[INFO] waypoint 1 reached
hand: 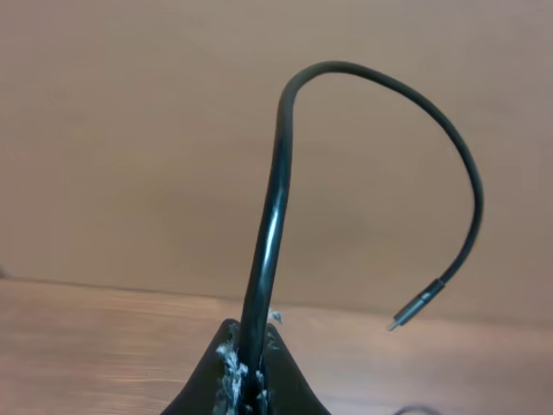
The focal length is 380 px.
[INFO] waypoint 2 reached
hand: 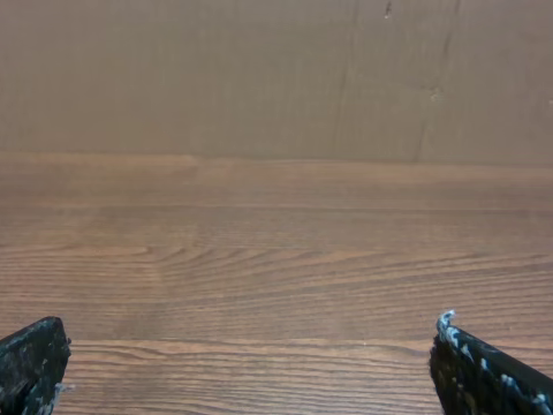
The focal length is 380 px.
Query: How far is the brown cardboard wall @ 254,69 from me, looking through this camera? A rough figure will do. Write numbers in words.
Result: Fifty-six centimetres
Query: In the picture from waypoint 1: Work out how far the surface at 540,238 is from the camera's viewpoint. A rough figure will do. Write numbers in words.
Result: Fifty-eight centimetres
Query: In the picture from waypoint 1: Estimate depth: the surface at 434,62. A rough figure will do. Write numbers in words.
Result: Forty-one centimetres
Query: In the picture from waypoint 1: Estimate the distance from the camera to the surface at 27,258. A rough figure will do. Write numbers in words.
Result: Sixty-nine centimetres
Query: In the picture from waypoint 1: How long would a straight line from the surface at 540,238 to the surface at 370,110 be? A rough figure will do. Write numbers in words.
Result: Thirty-five centimetres
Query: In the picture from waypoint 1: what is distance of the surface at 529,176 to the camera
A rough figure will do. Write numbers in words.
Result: Fifty centimetres
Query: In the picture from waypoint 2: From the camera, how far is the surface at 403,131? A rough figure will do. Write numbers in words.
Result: Sixty-three centimetres
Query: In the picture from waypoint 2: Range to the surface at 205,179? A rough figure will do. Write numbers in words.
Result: Fifty-four centimetres
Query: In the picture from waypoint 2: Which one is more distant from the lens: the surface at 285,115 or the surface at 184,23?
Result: The surface at 285,115
